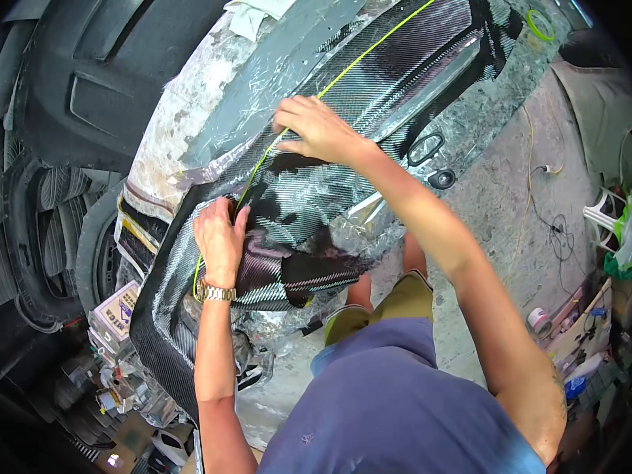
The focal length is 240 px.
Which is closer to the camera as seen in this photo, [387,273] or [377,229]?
[377,229]

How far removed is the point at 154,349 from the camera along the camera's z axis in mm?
451

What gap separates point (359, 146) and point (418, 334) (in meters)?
0.452

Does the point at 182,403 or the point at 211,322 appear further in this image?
the point at 182,403

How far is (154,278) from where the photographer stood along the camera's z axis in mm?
431

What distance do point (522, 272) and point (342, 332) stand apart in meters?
1.383

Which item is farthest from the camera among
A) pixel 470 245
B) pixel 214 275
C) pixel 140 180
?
pixel 140 180

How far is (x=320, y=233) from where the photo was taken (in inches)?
20.53

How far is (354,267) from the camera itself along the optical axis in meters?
0.524

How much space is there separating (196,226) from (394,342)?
1.613ft

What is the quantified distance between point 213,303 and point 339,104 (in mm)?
385

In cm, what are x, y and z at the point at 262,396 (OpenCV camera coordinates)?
(-46.1, 144.0, 181.2)

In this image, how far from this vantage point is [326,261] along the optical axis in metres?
0.522

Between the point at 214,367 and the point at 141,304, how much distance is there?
0.268m

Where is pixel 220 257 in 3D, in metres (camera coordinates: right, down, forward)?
(-0.147, 0.031, 0.356)

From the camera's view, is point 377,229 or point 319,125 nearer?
point 319,125

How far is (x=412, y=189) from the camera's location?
0.317 metres

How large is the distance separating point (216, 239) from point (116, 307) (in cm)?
56.0

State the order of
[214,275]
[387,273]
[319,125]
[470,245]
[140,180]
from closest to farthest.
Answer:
1. [470,245]
2. [319,125]
3. [214,275]
4. [140,180]
5. [387,273]

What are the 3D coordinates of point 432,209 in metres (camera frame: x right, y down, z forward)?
(0.160, -0.038, 0.304)

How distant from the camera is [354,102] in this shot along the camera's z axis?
1.199 ft

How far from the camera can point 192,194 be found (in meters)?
0.395

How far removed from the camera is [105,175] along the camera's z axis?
1.159 metres
